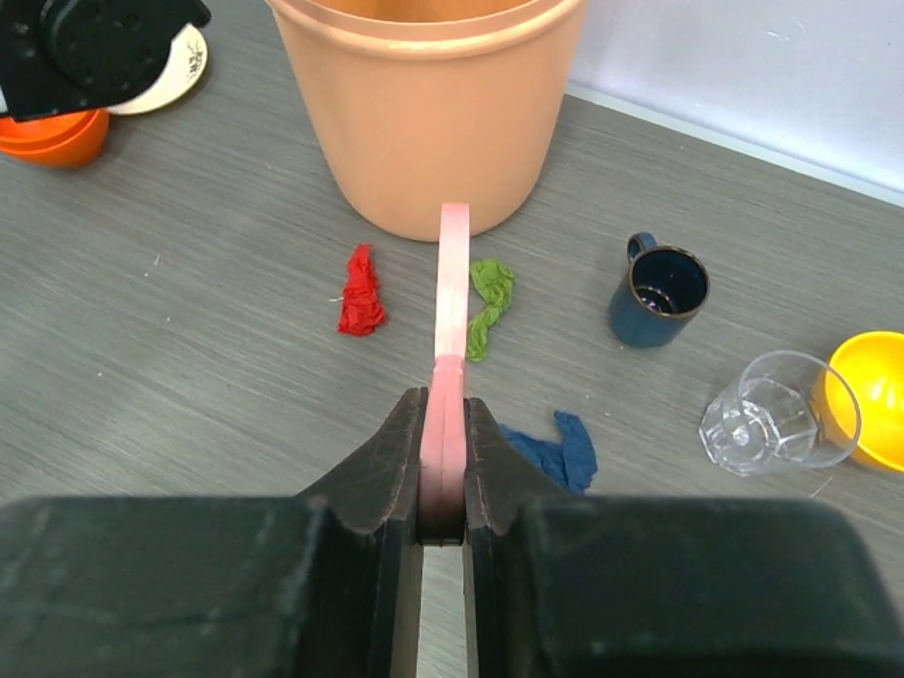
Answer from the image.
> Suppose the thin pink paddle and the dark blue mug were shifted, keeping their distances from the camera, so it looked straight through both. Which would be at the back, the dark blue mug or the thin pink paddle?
the dark blue mug
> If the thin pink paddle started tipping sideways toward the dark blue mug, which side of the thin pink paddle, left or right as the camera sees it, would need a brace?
right
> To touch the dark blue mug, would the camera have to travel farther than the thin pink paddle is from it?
yes
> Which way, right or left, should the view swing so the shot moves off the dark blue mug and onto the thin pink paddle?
left
